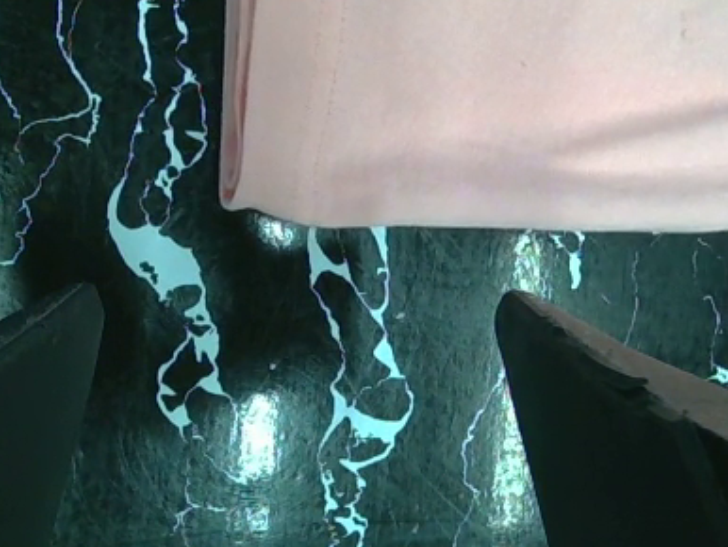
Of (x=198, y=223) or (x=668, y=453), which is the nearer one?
(x=668, y=453)

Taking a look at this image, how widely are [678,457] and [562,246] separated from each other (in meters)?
0.155

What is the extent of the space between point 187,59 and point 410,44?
0.063 m

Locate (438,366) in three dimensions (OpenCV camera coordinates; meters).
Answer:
(0.022, 0.027, 0.224)

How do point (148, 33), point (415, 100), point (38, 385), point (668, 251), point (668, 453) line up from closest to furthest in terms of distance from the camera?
point (668, 453) → point (38, 385) → point (148, 33) → point (415, 100) → point (668, 251)

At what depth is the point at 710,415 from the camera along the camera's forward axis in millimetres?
89

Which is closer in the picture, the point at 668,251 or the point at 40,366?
the point at 40,366

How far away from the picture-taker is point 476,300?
0.226m

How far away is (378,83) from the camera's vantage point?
204 mm

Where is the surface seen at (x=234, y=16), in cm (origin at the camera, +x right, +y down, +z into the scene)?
(-3.5, -6.9, 19.1)

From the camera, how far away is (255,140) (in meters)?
0.193

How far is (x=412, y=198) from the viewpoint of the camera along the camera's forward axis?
0.211 meters

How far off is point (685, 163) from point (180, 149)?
0.516 ft

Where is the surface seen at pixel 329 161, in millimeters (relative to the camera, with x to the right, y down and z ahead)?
(-10, -31, 201)

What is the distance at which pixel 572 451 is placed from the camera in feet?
0.380

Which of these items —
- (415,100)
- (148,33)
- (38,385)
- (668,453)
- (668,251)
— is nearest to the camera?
(668,453)

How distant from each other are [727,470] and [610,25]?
0.600 feet

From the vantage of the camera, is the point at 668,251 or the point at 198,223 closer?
the point at 198,223

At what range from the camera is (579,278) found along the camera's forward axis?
237 millimetres

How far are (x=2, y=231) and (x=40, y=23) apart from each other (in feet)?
0.177

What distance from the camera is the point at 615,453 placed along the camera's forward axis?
0.330ft

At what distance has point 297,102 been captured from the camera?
0.196 m
